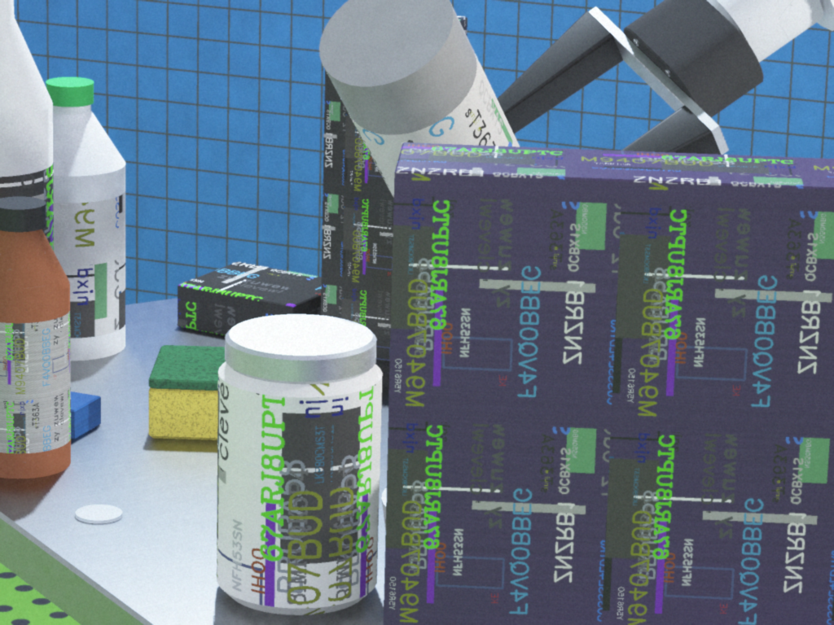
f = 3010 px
Compare the depth of the coin at (98, 513) and the box at (245, 297). Which is farther? Format: JSON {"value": "box"}
What depth would a depth sensor at the camera report for the jar at (298, 464) (feet)? Format: JSON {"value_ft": 4.9}
Is the spot at (16, 304) more remote from the camera than the spot at (473, 417)? Format: JSON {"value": true}
Which has more distance from the camera: the spot at (317, 259) or the spot at (319, 539)? Format: JSON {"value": "spot at (317, 259)"}
Does the spot at (550, 165) lie farther from the camera than the spot at (384, 426)? Format: JSON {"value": false}
the camera and the spot at (683, 118) less than 3.7 ft apart? Format: JSON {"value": false}
